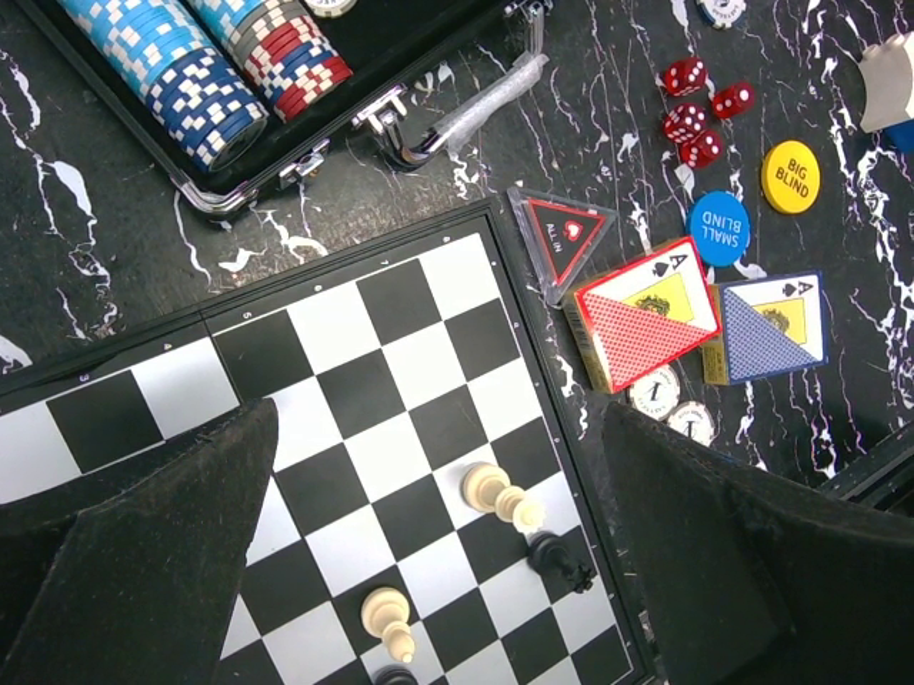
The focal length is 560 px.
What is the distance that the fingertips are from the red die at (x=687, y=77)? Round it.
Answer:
roughly 0.31m
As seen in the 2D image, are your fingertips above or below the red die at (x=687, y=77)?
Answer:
below
